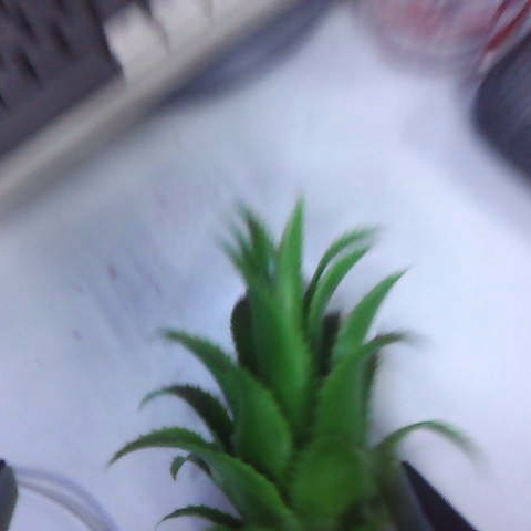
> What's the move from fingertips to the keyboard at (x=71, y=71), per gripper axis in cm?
Travel 7.4 cm to the left, 4.6 cm up and 17.9 cm forward.
